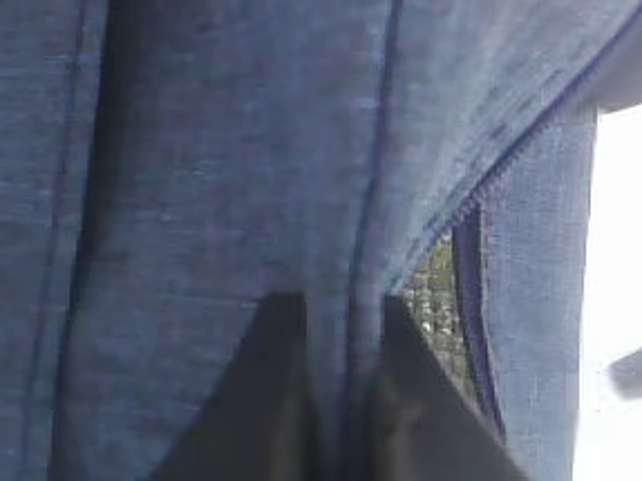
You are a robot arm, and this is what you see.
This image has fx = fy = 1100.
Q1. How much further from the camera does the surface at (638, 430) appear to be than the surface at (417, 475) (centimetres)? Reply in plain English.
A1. About 36.7 cm.

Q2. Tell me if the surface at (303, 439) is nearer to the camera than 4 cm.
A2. no

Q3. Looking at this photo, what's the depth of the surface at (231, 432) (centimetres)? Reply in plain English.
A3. Somewhere near 9.1 cm.

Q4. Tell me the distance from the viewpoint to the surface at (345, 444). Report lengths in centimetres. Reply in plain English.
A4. 10.5 cm from the camera.

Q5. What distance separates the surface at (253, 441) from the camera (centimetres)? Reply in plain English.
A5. The depth is 8.9 cm.

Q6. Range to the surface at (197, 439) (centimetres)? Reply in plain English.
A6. About 9.0 cm from the camera.

